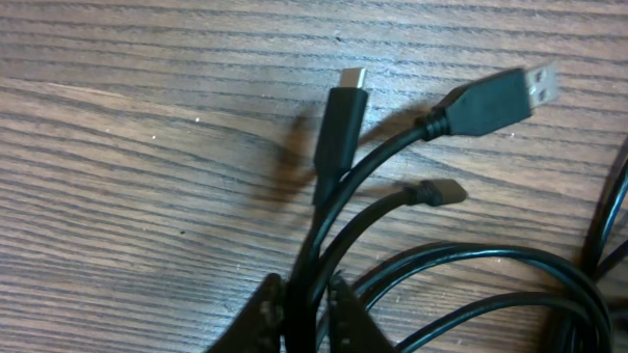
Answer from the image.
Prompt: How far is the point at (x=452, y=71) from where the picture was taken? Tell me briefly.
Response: The point at (x=452, y=71) sits about 14.4 cm away.

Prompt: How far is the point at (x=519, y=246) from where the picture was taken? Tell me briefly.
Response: The point at (x=519, y=246) sits about 15.2 cm away.

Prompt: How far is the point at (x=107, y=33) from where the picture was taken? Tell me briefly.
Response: The point at (x=107, y=33) sits about 13.4 cm away.

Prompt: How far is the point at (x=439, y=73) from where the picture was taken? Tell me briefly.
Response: The point at (x=439, y=73) sits about 14.4 cm away.

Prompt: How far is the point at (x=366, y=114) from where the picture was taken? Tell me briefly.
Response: The point at (x=366, y=114) sits about 14.3 cm away.

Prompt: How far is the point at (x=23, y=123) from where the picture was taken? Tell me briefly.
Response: The point at (x=23, y=123) sits about 13.5 cm away.

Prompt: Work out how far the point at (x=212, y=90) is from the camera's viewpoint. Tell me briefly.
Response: Somewhere near 13.9 cm.

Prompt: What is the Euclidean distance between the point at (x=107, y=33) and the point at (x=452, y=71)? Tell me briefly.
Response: Roughly 14.4 cm.

